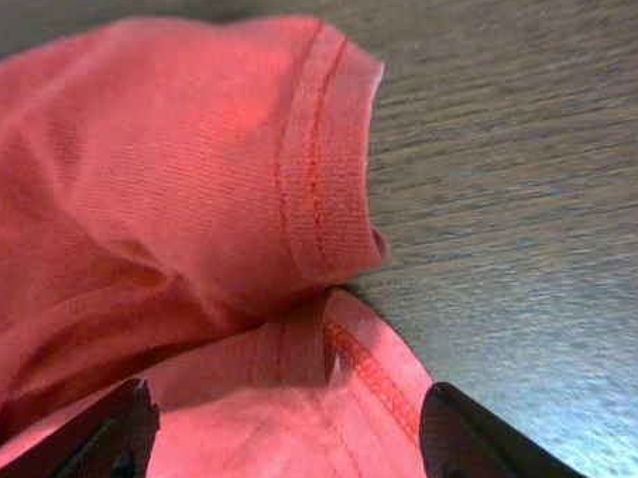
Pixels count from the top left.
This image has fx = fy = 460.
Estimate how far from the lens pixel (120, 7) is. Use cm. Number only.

13.4

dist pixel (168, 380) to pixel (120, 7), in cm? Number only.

11.1

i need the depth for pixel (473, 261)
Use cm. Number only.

12.8

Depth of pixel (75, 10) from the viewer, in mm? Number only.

134

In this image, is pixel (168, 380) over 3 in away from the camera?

Yes.

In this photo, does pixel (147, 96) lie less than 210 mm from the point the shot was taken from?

Yes.

